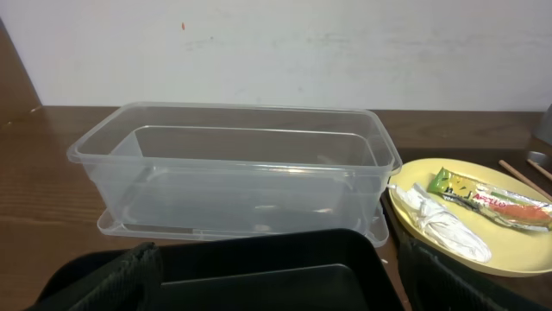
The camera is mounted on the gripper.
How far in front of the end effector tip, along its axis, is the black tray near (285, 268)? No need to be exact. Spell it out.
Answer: Five inches
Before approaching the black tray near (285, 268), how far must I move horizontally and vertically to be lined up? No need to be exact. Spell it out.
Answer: Right zero inches, down six inches
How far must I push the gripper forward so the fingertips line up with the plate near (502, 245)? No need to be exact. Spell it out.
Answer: Six inches
